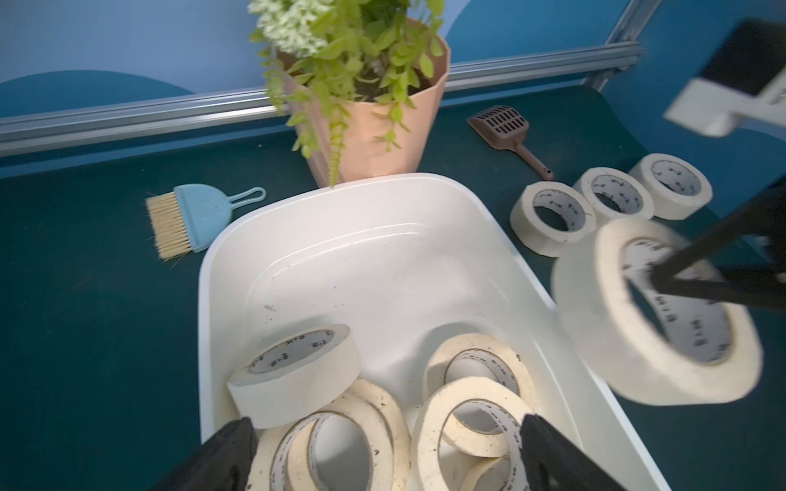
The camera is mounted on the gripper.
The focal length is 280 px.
From the camera's view, does the masking tape roll at <301, 372> add to the count of things on the gripper's right side?
A) no
B) yes
A
If depth is the z coordinate along the optical axis, pointing away from the lens, is the depth of the masking tape roll at <301, 372> lower than that of the small blue brush at <189, 213>?
A) yes
B) no
A
